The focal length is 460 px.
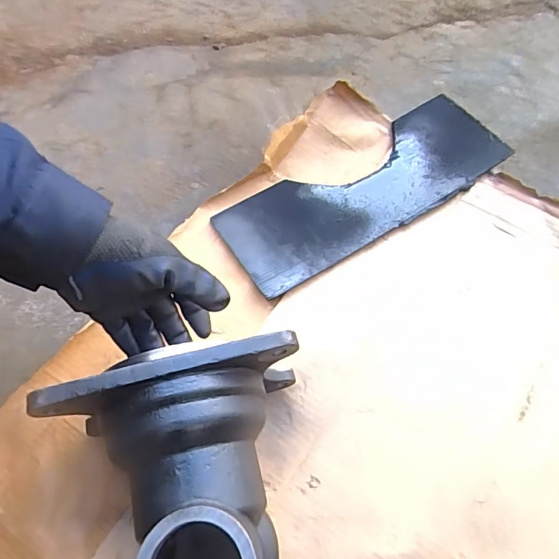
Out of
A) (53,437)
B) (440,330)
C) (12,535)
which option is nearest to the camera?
(12,535)

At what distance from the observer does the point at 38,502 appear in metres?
0.440

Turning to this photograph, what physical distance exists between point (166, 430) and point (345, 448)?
207 mm

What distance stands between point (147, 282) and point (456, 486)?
0.356m

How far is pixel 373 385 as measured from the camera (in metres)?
0.504

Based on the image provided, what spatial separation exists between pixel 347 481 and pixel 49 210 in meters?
0.361

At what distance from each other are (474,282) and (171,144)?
0.455m

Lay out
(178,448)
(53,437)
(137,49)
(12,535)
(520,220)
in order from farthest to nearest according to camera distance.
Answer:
1. (137,49)
2. (520,220)
3. (53,437)
4. (12,535)
5. (178,448)

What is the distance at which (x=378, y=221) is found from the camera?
1.909ft

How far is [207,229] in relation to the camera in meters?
0.582

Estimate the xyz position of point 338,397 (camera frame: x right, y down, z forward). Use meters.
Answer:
(0.064, 0.128, 0.495)

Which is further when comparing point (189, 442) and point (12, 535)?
point (12, 535)

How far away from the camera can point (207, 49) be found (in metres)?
0.776

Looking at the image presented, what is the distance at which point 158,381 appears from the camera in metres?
0.340

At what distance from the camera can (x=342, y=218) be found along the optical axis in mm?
584

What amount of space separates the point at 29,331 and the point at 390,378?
1.351 feet

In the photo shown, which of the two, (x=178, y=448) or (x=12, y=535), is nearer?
(x=178, y=448)

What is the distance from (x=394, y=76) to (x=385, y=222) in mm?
323

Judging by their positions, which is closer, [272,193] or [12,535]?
[12,535]

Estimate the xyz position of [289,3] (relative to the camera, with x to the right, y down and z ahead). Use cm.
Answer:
(1.8, -50.8, 84.2)

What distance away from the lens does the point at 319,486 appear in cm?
44.8

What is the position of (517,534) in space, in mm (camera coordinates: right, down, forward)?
(223, 240, 429)

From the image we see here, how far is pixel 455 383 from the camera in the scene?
0.500 meters
